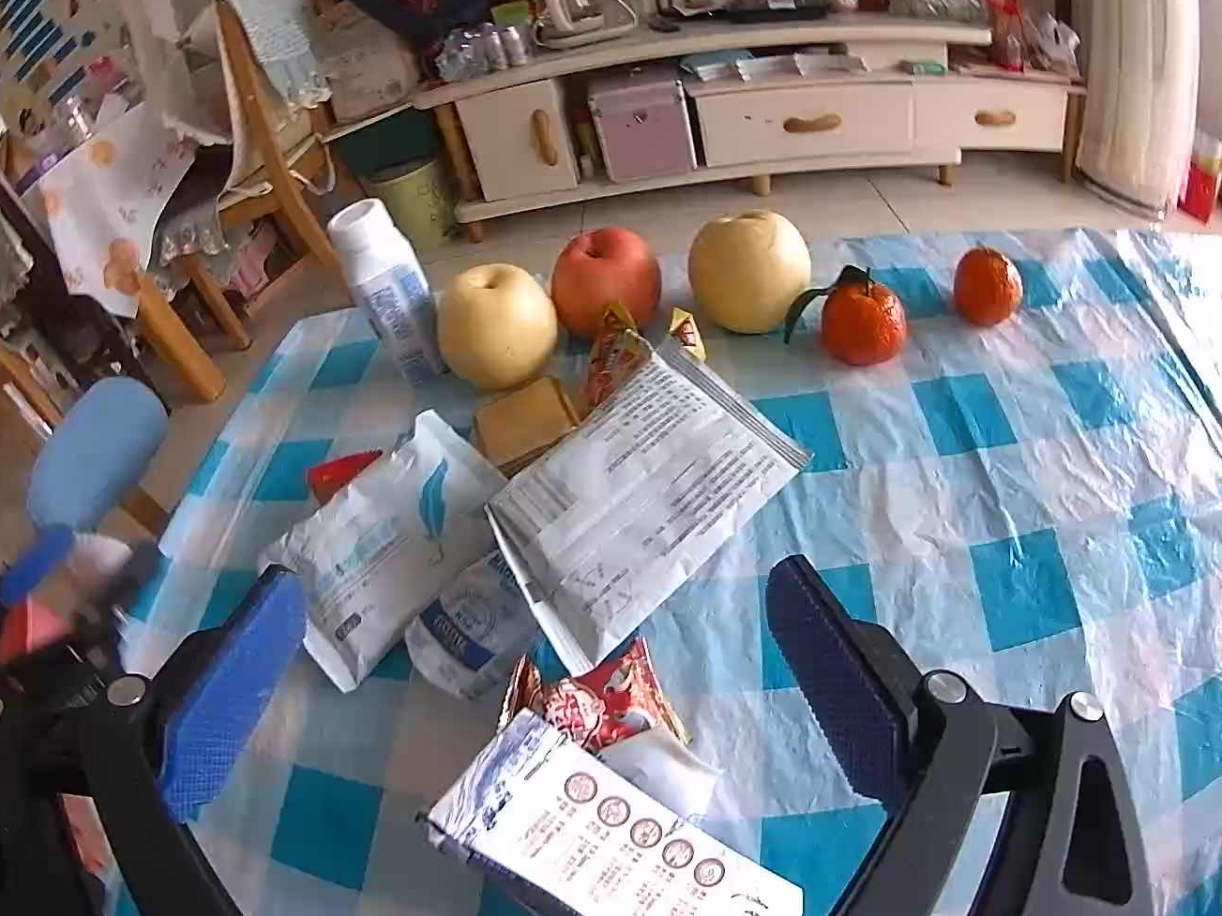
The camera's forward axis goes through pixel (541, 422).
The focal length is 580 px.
Operator: How is the white pouch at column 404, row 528 positioned relative to the camera? Give its x, y, z in centimetres, where the axes are x right, y down, z forward.
Robot: [-6.7, 6.4, 29.0]
Operator: Find the apple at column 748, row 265 in the camera frame (x right, y down, z forward) and report its coordinates in centimetres.
Robot: [12.7, -8.3, 31.6]
Operator: so where's the white bottle relative to the camera? x, y, z please, in centimetres, axes x right, y down, z forward.
Robot: [-9.8, -9.2, 34.8]
